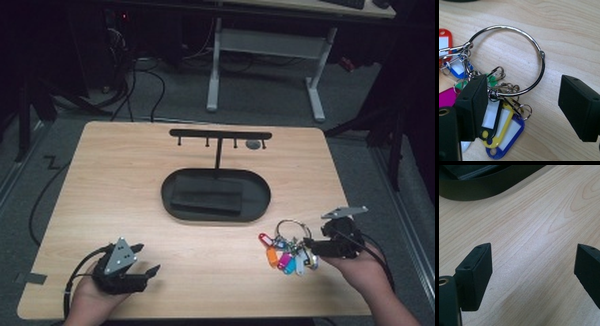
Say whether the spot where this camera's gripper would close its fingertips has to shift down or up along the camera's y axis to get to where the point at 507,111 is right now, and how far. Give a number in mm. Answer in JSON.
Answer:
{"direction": "down", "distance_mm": 22}

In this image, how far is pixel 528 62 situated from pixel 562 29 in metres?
0.062

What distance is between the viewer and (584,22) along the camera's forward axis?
18.7 cm

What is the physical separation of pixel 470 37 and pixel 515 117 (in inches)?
4.11

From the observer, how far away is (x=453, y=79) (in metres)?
0.155

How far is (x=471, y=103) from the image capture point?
0.069 metres

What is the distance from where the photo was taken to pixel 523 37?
6.87 inches

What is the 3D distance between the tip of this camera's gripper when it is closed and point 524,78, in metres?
0.050

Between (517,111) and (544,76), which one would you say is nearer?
(517,111)

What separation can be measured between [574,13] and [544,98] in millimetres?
119

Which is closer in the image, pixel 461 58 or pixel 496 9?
pixel 461 58

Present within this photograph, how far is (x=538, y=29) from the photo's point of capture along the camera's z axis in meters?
0.179

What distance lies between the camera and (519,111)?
14.6 cm

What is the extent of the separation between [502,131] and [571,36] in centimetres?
13.5

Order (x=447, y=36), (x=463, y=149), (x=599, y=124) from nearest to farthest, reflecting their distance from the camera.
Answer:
(x=599, y=124) < (x=463, y=149) < (x=447, y=36)

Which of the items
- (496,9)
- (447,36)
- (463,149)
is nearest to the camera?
(463,149)

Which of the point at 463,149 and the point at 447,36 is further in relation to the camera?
the point at 447,36

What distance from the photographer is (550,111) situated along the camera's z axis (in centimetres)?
15.5

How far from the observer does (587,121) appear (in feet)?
0.245

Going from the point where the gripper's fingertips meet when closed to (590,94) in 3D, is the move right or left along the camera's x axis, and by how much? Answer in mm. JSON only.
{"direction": "right", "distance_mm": 34}

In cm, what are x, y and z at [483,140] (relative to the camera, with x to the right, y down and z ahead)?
(-3.4, 5.7, 13.5)

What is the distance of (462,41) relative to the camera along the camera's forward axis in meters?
0.167

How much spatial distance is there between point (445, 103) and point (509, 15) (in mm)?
126

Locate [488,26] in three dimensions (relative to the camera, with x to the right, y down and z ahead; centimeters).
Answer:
(-3.8, -6.5, 17.5)

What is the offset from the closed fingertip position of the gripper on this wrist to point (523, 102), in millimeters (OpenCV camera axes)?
(2, 15, 42)

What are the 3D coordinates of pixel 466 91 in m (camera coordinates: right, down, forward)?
(-0.029, 0.006, 0.078)

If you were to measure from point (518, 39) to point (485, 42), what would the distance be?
0.039 meters
